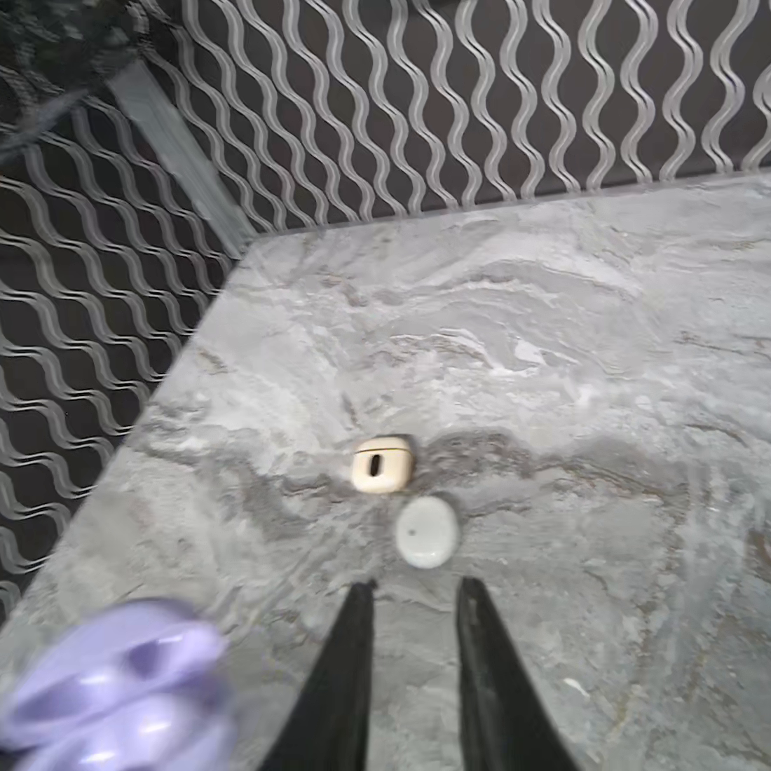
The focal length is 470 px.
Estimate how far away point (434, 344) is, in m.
0.494
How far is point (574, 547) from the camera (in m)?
0.330
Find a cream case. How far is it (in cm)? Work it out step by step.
Position in the image: (381, 465)
Edges: (351, 465), (414, 465)
Size in pixels = 414 - 351 = 63 px
True size ≈ 5.5 cm
Depth = focal length · true size / size in pixels = 470 · 5.5 / 63 = 41.0 cm
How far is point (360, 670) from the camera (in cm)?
7.1
